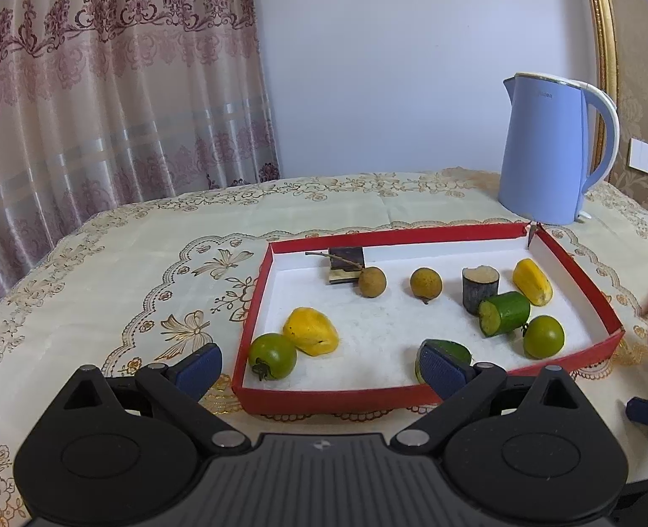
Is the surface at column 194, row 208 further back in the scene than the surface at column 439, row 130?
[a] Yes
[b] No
[b] No
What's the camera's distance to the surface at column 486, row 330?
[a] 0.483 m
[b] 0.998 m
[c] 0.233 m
[c] 0.233 m
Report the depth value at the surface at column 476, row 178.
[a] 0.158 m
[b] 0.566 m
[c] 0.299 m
[b] 0.566 m
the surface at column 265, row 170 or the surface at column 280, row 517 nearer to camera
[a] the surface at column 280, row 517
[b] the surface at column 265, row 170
[a] the surface at column 280, row 517
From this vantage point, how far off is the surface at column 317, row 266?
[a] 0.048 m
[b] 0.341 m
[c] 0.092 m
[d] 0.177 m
[b] 0.341 m
